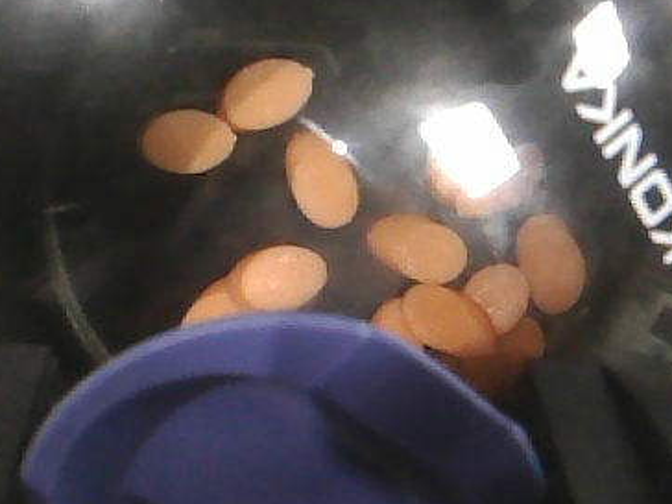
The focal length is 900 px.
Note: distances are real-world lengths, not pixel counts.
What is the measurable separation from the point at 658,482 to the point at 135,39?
0.164 m

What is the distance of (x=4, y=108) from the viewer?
0.689 feet

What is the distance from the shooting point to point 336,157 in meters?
0.227

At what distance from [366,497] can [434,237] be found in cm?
13.9

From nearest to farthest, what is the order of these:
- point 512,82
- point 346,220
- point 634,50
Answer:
point 634,50 < point 512,82 < point 346,220

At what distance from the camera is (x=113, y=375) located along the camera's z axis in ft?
0.288

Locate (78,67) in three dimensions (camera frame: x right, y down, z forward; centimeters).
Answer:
(-6.3, -4.5, 21.6)

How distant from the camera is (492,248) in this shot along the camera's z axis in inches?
8.99

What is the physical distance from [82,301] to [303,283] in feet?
0.191

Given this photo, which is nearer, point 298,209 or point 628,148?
point 628,148

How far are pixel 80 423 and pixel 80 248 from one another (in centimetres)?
15.0

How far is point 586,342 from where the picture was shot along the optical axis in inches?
8.36

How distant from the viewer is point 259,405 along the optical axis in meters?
0.093

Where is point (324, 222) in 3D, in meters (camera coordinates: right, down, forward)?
(-0.003, -0.008, 0.230)

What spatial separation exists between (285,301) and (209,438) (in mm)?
136

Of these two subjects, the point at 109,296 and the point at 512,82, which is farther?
the point at 109,296

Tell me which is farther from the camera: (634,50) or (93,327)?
(93,327)

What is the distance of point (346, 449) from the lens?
93 millimetres

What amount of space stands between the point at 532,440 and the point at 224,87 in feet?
0.474

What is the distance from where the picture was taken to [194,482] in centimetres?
9.5

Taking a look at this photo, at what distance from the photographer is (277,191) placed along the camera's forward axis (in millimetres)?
230

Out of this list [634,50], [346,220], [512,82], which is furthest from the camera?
[346,220]

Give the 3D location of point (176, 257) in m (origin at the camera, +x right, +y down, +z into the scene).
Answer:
(-0.042, 0.001, 0.234)
